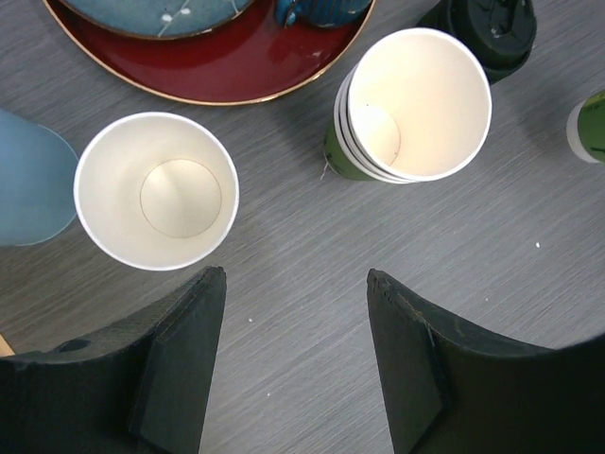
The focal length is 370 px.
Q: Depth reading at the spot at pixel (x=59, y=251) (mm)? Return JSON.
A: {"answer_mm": 319}
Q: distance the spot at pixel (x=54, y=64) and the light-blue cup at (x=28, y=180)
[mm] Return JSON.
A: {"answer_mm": 140}
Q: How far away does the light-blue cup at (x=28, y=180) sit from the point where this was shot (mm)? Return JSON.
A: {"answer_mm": 238}
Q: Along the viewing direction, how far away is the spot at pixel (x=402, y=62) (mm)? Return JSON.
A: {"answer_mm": 240}
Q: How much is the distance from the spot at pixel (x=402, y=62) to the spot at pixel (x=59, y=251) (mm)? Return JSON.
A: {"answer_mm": 315}
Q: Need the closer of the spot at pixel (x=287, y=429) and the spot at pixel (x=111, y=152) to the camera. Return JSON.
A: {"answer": "spot at pixel (x=111, y=152)"}
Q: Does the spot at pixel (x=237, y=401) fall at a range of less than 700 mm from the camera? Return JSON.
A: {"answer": true}
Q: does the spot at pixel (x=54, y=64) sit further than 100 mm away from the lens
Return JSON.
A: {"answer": true}
